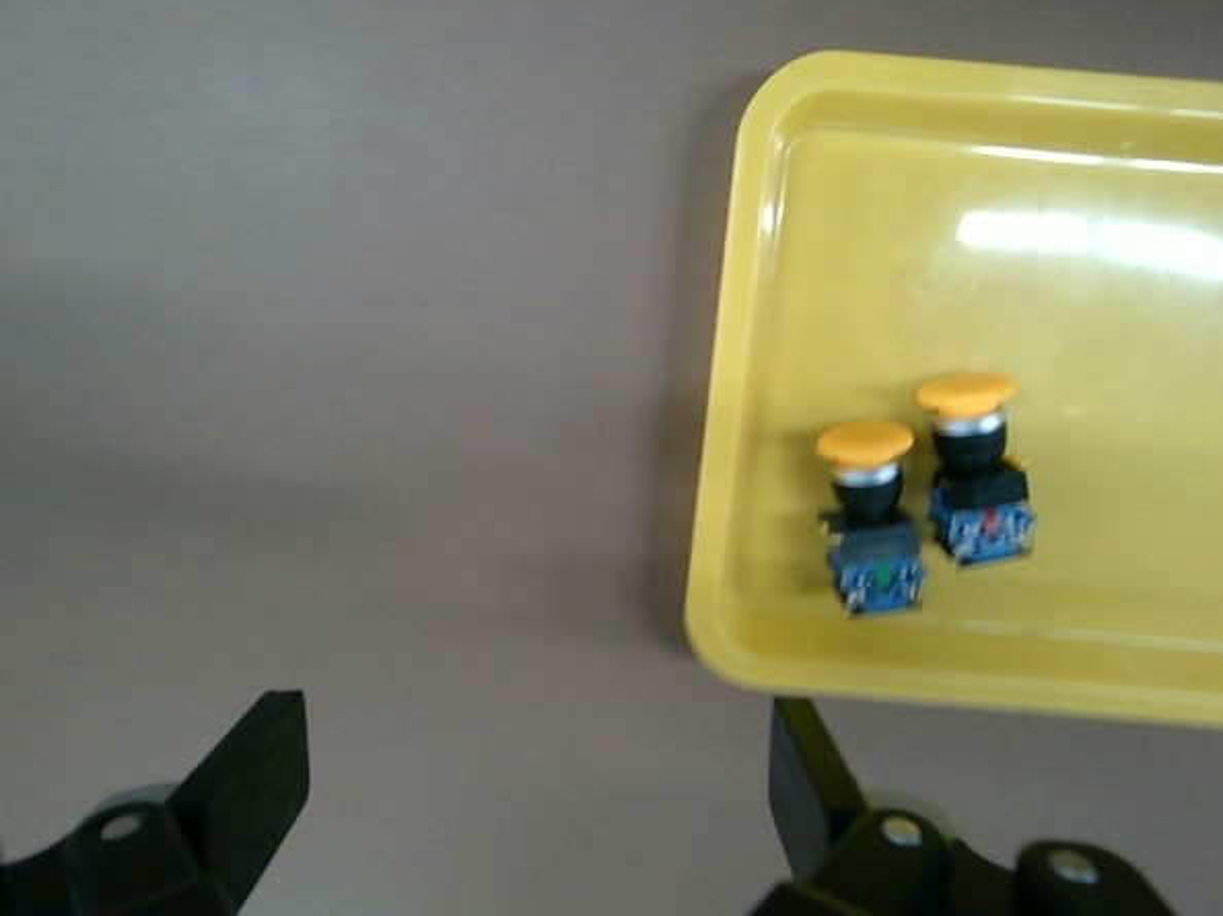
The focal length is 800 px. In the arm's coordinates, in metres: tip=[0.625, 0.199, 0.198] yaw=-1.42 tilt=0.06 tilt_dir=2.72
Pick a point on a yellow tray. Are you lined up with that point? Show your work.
Yellow tray: at (937, 217)
Going straight down, the gripper lands at: (583, 481)
Offset right in the image ≈ 0.153 m
Offset up in the image ≈ 0.115 m
Image right, in the arm's axes = (cos(yaw), sin(yaw)) = (cos(-1.42), sin(-1.42)) = (0.150, -0.989)
Image up, in the arm's axes = (-sin(yaw), cos(yaw)) = (0.989, 0.150)
Move = offset right · image right + offset up · image up = 0.153 · (0.150, -0.989) + 0.115 · (0.989, 0.150) = (0.137, -0.134) m
New position = tip + move = (0.625, 0.199) + (0.137, -0.134) = (0.762, 0.065) m
Distance to move = √(0.137² + (-0.134)²) = 0.192 m
Lined up (within 0.02 m)? 0.192 ≥ 0.02, so no
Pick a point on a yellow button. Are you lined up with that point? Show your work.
Yellow button: at (855, 443)
Going straight down, the gripper lands at: (583, 481)
Offset right in the image ≈ 0.115 m
Offset up in the image ≈ 0.022 m
Image right, in the arm's axes = (cos(yaw), sin(yaw)) = (cos(-1.42), sin(-1.42)) = (0.150, -0.989)
Image up, in the arm's axes = (-sin(yaw), cos(yaw)) = (0.989, 0.150)
Move = offset right · image right + offset up · image up = 0.115 · (0.150, -0.989) + 0.022 · (0.989, 0.150) = (0.039, -0.110) m
New position = tip + move = (0.625, 0.199) + (0.039, -0.110) = (0.664, 0.089) m
Distance to move = √(0.039² + (-0.110)²) = 0.117 m
Lined up (within 0.02 m)? 0.117 ≥ 0.02, so no
